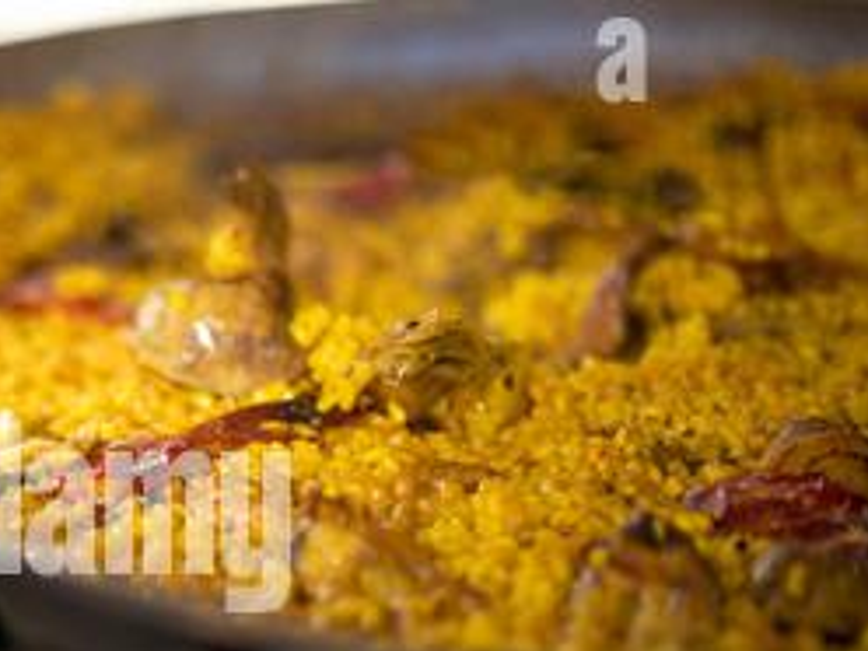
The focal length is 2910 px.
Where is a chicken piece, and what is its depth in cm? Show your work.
Location: (229, 302)
Opposite edges: (197, 386), (271, 183)
Size in pixels = √((271 - 197)² + (386 - 183)²) = 216 px
Physical size ≈ 5.7 cm
Distance = focal length · physical size / size in pixels = 2910 · 5.7 / 216 = 76.8 cm
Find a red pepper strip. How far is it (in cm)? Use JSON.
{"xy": [785, 505], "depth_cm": 69.8}
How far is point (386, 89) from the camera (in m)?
0.958
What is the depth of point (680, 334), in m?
0.791
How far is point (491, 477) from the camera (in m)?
0.711
